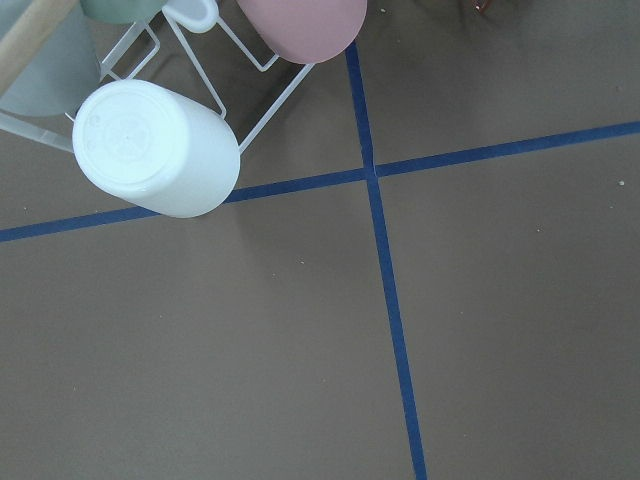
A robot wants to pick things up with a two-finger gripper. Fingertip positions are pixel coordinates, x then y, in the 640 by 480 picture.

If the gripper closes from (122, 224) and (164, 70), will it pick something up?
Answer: Yes

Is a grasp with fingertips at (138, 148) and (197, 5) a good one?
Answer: No

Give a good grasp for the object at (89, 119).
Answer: [[133, 222], [190, 79]]

